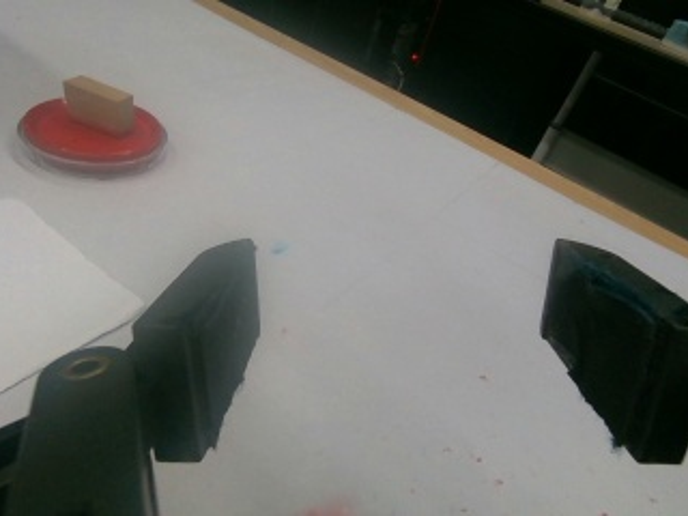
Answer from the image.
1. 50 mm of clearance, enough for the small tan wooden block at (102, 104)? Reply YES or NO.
YES
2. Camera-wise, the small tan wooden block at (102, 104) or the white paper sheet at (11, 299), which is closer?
the white paper sheet
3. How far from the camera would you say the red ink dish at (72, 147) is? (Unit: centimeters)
26.1 cm
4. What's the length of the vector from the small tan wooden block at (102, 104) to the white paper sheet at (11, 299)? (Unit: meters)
0.130 m
